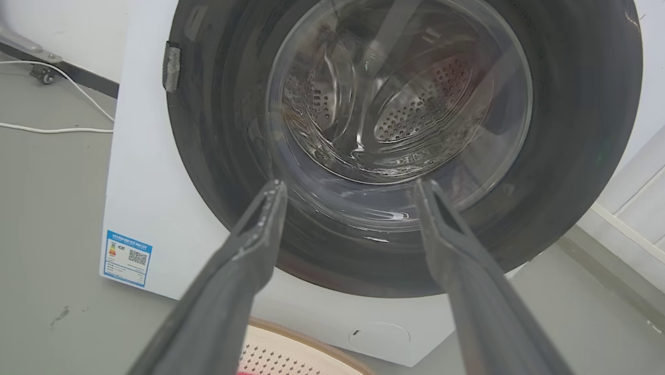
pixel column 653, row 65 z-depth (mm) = 322
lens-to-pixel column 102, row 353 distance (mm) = 544
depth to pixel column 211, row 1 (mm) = 309
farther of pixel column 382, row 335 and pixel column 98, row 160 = pixel column 98, row 160
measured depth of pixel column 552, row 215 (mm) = 383
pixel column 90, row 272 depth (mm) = 633
